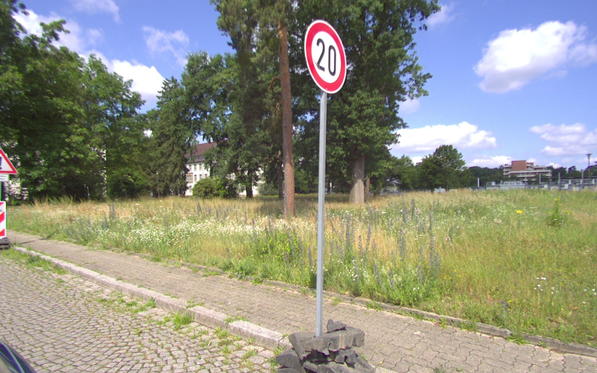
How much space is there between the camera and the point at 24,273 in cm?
740

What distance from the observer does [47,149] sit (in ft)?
82.6

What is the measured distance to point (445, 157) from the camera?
256 feet

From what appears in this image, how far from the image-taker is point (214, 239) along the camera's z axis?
7853 millimetres

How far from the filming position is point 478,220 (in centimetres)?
1177

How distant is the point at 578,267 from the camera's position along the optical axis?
5580 mm

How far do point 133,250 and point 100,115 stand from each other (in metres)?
39.7

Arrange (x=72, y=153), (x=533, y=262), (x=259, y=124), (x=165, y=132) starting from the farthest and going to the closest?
(x=165, y=132) → (x=72, y=153) → (x=259, y=124) → (x=533, y=262)

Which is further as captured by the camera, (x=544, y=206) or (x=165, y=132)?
(x=165, y=132)

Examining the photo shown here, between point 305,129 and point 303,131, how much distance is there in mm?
416

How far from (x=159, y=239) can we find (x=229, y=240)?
227 cm

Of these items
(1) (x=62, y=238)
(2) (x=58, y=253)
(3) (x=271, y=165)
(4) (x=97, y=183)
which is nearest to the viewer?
(2) (x=58, y=253)

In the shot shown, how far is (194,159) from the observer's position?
57.8m

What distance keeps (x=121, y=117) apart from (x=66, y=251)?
35.9 meters

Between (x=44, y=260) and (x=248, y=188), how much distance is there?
155 ft

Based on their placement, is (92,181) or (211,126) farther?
(211,126)

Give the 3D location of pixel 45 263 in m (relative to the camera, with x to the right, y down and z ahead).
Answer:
(-6.01, 1.79, 7.99)

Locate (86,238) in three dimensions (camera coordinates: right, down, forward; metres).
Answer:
(-6.24, 1.48, 9.95)

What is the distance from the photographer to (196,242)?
7824 mm

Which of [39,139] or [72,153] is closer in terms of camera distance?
[72,153]

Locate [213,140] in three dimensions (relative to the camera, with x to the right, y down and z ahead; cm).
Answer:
(-1340, -701, 5429)

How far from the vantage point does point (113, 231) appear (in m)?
10.1

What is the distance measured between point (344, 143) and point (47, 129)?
24719mm
